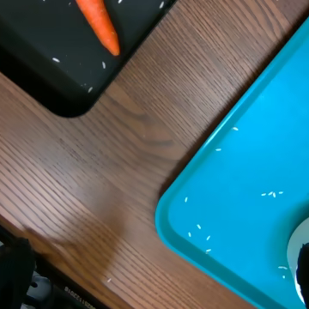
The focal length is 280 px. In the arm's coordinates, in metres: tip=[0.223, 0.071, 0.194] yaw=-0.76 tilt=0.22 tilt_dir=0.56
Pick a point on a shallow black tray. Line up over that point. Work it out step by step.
Shallow black tray: pixel (29, 43)
Where the gripper would land: (155, 140)
Gap right in the image ≈ -0.119 m
Gap up in the image ≈ 0.094 m
Image right, in the arm's axes = (cos(yaw), sin(yaw)) = (cos(-0.76), sin(-0.76)) = (0.725, -0.689)
Image up, in the arm's axes = (-sin(yaw), cos(yaw)) = (0.689, 0.725)
Move = gap right × image right + gap up × image up = -0.119 × (0.725, -0.689) + 0.094 × (0.689, 0.725) = (-0.022, 0.150) m
New position = tip + move = (0.223, 0.071) + (-0.022, 0.150) = (0.201, 0.221) m
Distance to move = √((-0.022)² + 0.150²) = 0.152 m
Already lined up (within 0.02 m)? 0.152 ≥ 0.02, so no
